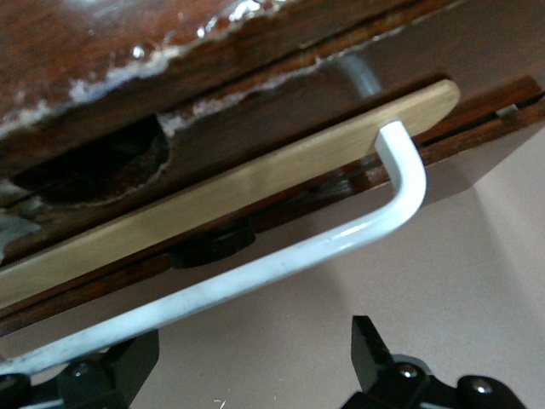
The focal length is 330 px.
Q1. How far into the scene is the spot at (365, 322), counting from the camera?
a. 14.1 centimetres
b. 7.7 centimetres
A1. a. 14.1 centimetres

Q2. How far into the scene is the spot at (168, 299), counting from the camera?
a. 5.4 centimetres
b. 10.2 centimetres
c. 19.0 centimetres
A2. b. 10.2 centimetres

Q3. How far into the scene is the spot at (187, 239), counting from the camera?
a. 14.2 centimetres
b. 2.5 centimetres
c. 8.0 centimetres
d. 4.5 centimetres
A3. a. 14.2 centimetres

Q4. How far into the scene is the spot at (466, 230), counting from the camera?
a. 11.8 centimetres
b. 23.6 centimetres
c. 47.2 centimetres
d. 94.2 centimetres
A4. b. 23.6 centimetres

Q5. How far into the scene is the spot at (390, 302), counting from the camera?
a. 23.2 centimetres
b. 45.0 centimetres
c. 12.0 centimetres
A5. a. 23.2 centimetres

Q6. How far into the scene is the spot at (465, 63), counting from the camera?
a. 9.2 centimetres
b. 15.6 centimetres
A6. a. 9.2 centimetres

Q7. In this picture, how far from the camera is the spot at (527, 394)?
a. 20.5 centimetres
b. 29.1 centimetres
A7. a. 20.5 centimetres

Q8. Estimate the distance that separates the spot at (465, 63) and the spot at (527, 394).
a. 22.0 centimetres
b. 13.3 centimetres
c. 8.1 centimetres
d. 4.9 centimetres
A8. a. 22.0 centimetres

